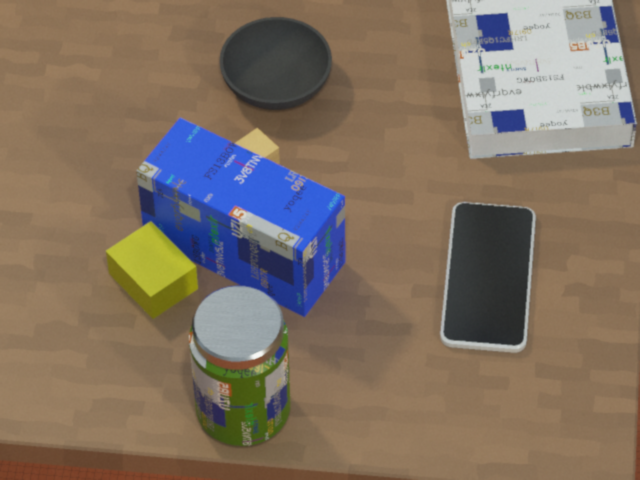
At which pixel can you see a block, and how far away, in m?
(152,270), 2.020 m

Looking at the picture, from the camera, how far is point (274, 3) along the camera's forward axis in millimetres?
2228

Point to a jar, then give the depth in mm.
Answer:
(240, 365), 1867 mm

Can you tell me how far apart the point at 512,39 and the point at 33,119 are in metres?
0.414

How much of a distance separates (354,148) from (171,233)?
186 mm

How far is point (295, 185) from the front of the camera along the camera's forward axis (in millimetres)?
1994

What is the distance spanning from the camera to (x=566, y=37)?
2.159m

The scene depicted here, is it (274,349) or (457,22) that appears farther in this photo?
(457,22)

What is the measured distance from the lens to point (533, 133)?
2106mm

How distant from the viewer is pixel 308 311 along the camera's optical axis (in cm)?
203.1

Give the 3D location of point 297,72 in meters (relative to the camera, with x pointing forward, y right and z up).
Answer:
(2.176, -0.019, 0.144)

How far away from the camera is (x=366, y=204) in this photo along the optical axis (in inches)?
82.52

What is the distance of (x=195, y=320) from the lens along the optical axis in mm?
1882

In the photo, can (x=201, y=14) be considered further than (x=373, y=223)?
Yes

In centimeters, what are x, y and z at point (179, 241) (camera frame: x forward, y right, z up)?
(205.0, -11.4, -0.1)

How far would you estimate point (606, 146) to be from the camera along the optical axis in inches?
83.79

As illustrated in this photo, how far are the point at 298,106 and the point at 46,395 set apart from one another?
352mm

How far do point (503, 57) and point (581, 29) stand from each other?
0.075 meters
